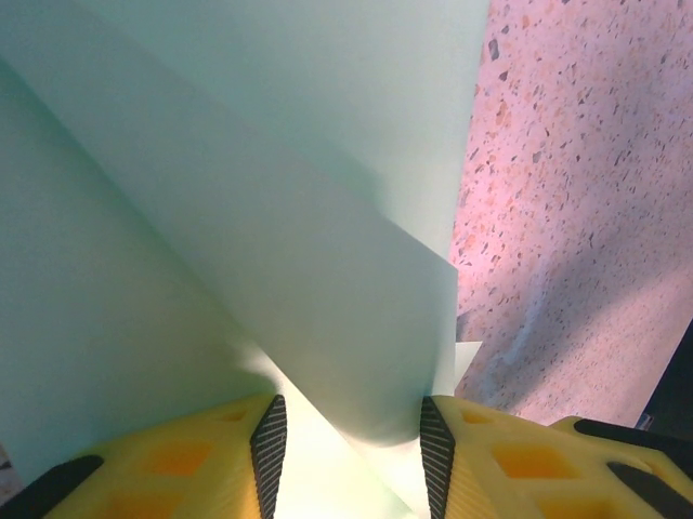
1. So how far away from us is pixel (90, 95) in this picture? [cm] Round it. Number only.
5
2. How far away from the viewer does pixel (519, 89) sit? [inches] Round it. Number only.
4
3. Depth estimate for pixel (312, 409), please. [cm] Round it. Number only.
10
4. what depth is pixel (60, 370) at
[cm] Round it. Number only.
6
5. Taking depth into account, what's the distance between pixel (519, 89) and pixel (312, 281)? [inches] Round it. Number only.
3
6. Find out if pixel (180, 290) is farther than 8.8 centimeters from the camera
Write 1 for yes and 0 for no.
0
